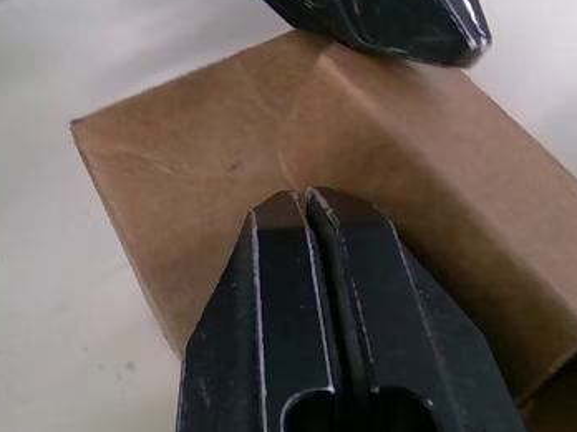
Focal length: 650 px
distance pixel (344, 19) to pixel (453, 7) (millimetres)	21
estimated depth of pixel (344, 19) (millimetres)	112
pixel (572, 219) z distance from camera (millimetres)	100
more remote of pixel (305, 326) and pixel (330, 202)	pixel (330, 202)
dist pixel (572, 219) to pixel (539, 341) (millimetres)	29
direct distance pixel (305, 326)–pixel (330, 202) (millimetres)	31
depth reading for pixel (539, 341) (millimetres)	78
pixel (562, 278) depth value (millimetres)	82
